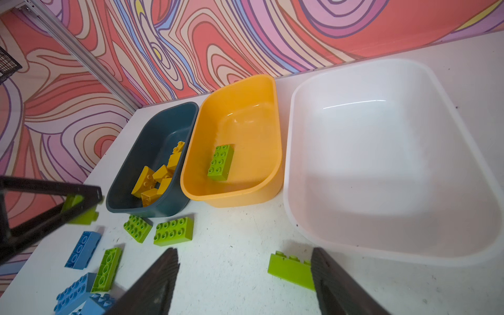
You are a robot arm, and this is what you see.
Along the approach axis only, how far from the fingertips to the green brick at pixel (290, 270) in cm? Just the number.
Answer:
5.4
Along the approach axis only, how far from the fingertips to the white tub at pixel (368, 177) in cm? Just the number.
Answer:
13.2
If the gripper were to line up with the green brick at pixel (290, 270), would it shift left or right?
Answer:
right
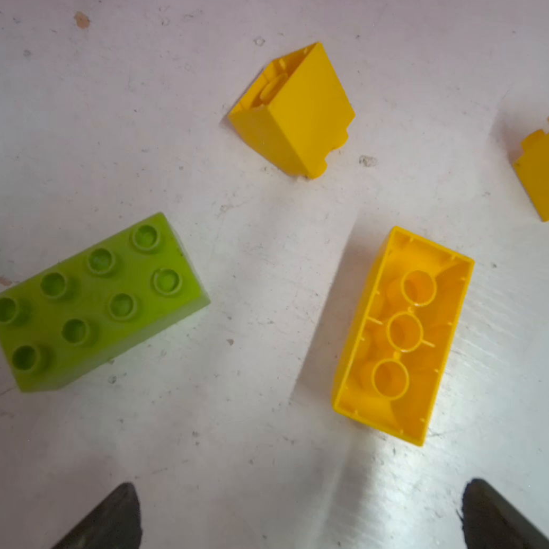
Along the approach axis only, how far from the fingertips to the upturned yellow brick at pixel (401, 335) in cm? Just the number.
Answer:
5.0
If the gripper were to line up with the upturned yellow brick at pixel (401, 335), would it shift left or right?
Answer:
right
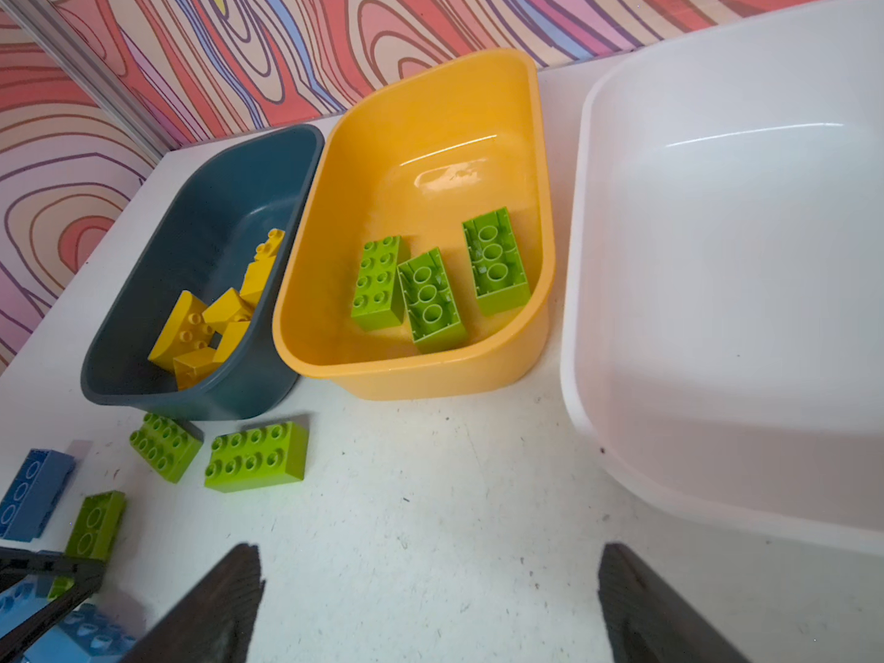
Along the approach axis only, how far from the fingertips to the teal tub at pixel (215, 220) in cm? Just the number.
Answer:
35.8
If the gripper were to line up with the white tub at pixel (814, 220), would it shift left or right?
Answer:
right
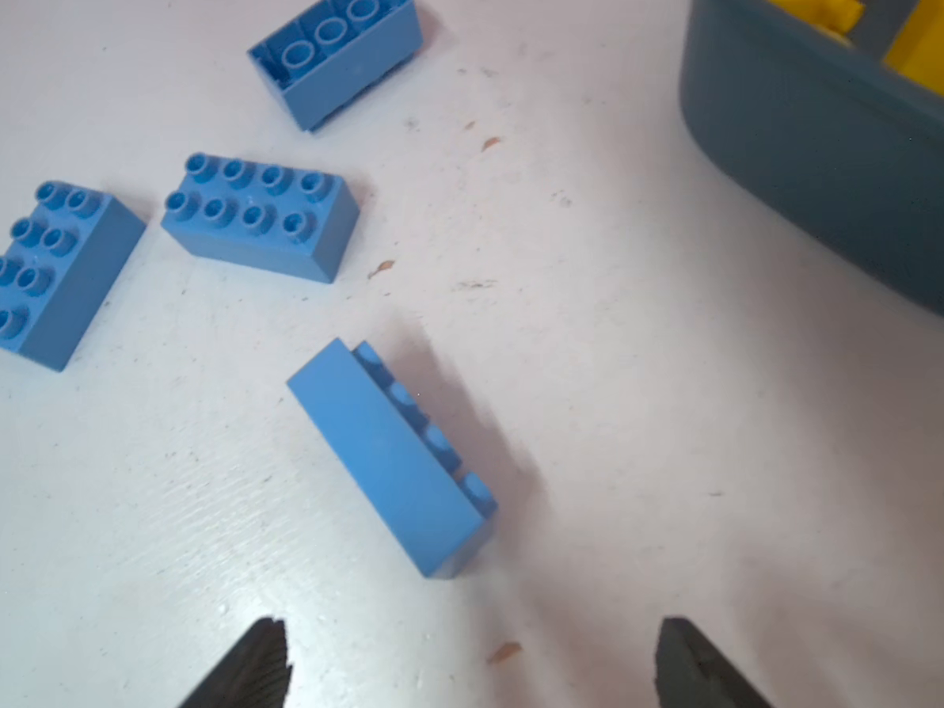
Along the approach axis only, how far from the fingertips to the teal tub at pixel (843, 201) in cm? Just the number.
Answer:
8.3
If the gripper were to line up with the brick at pixel (390, 456), would it shift left or right?
Answer:
left
